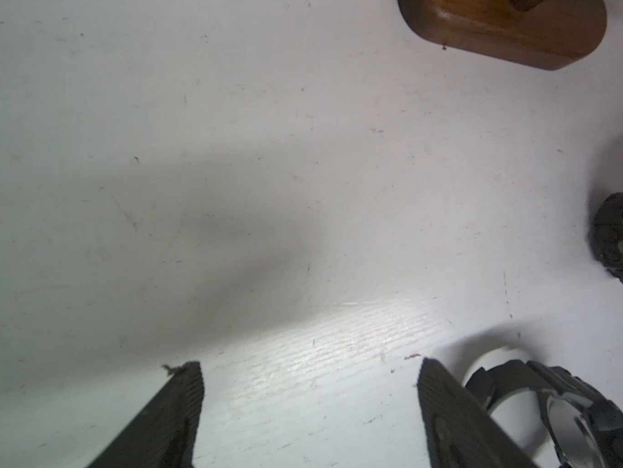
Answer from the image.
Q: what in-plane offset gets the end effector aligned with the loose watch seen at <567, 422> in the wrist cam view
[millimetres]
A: 133 right and 79 down
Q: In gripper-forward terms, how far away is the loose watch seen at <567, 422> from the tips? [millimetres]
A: 32
